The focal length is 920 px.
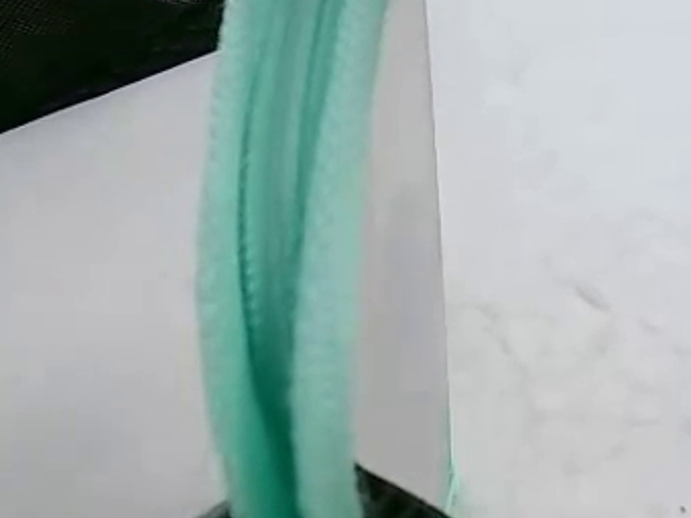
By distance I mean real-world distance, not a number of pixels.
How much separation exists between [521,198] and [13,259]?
0.736 ft

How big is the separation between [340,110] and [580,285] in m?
0.23

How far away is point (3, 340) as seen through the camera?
0.38 m

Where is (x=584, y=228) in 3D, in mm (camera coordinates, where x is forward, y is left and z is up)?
(348, -91, 12)

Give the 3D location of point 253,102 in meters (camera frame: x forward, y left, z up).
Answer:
(0.114, 0.011, 0.019)

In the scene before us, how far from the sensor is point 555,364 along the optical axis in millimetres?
311

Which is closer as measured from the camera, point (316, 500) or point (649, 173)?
point (316, 500)

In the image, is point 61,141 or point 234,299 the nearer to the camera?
point 234,299

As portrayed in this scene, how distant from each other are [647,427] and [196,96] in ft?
0.92

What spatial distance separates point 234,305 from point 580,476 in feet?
0.66

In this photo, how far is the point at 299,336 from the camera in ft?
0.36

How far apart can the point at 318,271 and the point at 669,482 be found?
0.661ft

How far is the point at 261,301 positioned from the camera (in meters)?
0.11

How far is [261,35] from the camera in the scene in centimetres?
11.6

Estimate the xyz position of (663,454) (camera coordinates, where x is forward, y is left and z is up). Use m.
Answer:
(0.278, -0.098, -0.060)

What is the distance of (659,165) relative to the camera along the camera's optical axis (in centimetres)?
36.1

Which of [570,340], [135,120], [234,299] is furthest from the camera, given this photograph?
[135,120]

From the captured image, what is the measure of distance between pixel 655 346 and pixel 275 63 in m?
0.23

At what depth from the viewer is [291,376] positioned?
11.1cm

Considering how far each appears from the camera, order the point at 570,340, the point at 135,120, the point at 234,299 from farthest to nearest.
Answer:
the point at 135,120, the point at 570,340, the point at 234,299

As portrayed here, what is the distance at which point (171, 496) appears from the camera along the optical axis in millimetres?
309

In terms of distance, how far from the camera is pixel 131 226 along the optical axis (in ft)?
1.35

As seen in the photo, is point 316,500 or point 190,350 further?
point 190,350
